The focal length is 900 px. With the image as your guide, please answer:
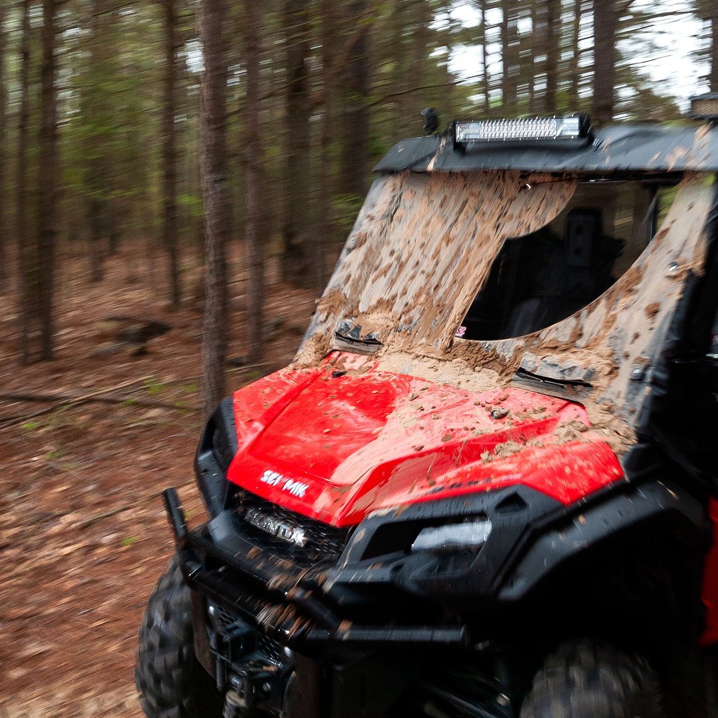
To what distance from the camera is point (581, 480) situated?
8.01 ft

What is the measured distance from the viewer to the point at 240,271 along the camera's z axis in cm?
1871

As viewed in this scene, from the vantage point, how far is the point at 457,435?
271 cm

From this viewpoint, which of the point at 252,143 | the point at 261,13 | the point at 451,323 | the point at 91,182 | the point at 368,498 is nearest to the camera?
the point at 368,498

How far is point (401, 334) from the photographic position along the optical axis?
11.3ft

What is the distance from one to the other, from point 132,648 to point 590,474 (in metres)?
3.09

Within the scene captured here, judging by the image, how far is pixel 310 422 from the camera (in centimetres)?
300

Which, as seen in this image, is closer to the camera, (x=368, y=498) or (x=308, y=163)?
(x=368, y=498)

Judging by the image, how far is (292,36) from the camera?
9.46m

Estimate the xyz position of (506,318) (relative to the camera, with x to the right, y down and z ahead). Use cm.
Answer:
(57, -16, 343)

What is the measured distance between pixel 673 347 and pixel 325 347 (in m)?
1.45

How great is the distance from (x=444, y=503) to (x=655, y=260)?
106cm

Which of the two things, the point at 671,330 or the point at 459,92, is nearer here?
the point at 671,330

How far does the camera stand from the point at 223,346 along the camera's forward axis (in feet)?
23.2

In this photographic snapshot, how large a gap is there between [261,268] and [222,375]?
218 centimetres

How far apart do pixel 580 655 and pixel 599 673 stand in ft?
0.22

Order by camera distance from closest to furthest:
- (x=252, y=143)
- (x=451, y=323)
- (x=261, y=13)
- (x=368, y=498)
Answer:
(x=368, y=498)
(x=451, y=323)
(x=252, y=143)
(x=261, y=13)

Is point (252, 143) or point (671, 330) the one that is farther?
point (252, 143)

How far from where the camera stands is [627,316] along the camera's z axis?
9.23 feet

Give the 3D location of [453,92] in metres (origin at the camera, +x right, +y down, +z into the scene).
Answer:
(1.43, -4.02, 13.31)

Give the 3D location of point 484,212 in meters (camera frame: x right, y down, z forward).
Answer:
(0.48, -0.56, 3.37)

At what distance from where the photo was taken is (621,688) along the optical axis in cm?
247

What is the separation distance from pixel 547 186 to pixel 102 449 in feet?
18.8
